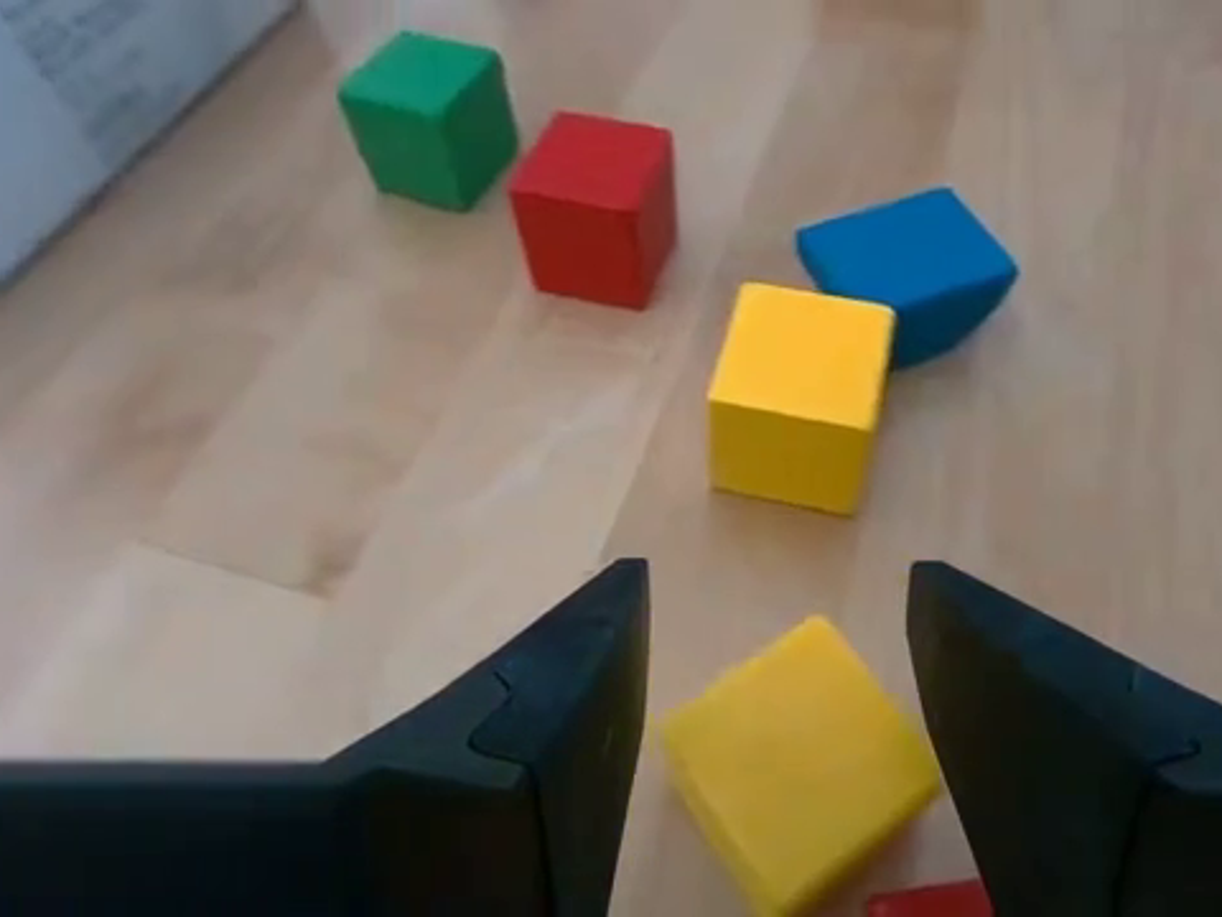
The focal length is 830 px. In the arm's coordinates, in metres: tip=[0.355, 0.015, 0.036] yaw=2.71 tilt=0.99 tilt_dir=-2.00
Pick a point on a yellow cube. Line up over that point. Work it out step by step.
Yellow cube: at (795, 760)
Going straight down, the gripper lands at: (771, 649)
Error right in the image: about 0.003 m
Error up in the image: about -0.015 m
Image right, in the arm's axes = (cos(yaw), sin(yaw)) = (cos(2.71), sin(2.71)) = (-0.908, 0.418)
Image up, in the arm's axes = (-sin(yaw), cos(yaw)) = (-0.418, -0.908)
Move = error right * image right + error up * image up = 0.003 * (-0.908, 0.418) + (-0.015) * (-0.418, -0.908) = (0.004, 0.015) m
New position = tip + move = (0.355, 0.015) + (0.004, 0.015) = (0.359, 0.030) m
Length of the move = sqrt(0.004^2 + 0.015^2) = 0.016 m
Already lined up (within 0.02 m)? 0.016 < 0.02, so yes
